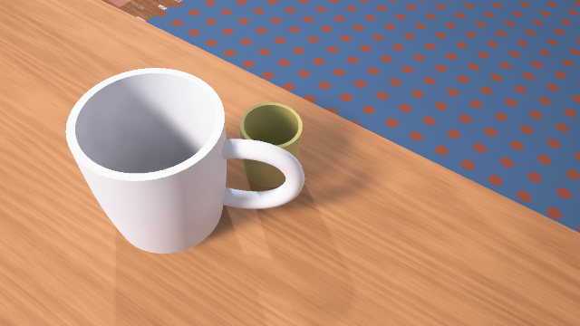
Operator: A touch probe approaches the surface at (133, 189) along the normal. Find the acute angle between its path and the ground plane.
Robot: Approx. 0°.
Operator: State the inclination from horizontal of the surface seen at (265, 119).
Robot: Approx. 89°.
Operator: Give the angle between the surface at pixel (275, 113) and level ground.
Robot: Approx. 89°.
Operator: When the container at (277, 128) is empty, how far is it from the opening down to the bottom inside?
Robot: Approx. 1.5in.
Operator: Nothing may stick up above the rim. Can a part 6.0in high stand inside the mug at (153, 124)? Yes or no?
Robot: No.
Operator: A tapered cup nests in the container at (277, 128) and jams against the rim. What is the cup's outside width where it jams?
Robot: Approx. 1.3in.
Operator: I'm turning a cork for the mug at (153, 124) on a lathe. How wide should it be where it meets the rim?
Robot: Approx. 2.6in.
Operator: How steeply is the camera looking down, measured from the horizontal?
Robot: Approx. 52°.
